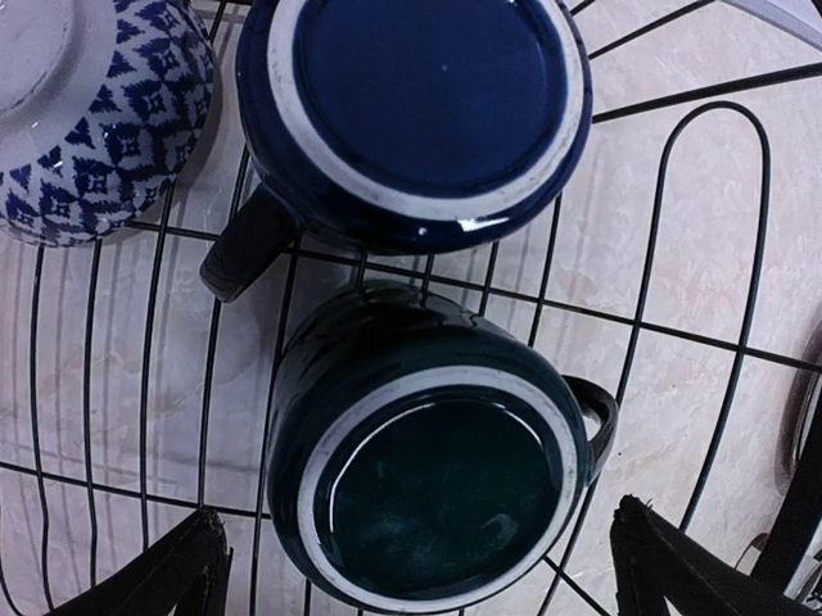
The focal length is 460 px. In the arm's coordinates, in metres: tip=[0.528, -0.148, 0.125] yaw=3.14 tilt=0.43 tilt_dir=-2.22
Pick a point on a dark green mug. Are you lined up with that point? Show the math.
Dark green mug: pixel (432, 456)
Spot straight below the gripper: (414, 526)
Offset right in the picture ≈ 0.004 m
Offset up in the picture ≈ 0.019 m
Picture right, in the arm's axes = (cos(yaw), sin(yaw)) = (cos(3.14), sin(3.14)) = (-1.000, 0.002)
Picture up, in the arm's axes = (-sin(yaw), cos(yaw)) = (-0.002, -1.000)
Move = offset right × picture right + offset up × picture up = 0.004 × (-1.000, 0.002) + 0.019 × (-0.002, -1.000) = (-0.004, -0.019) m
Goal = tip + move = (0.528, -0.148) + (-0.004, -0.019) = (0.524, -0.167) m
Distance to move = √((-0.004)² + (-0.019)²) = 0.019 m
Lined up (within 0.02 m)? 0.019 < 0.02, so yes
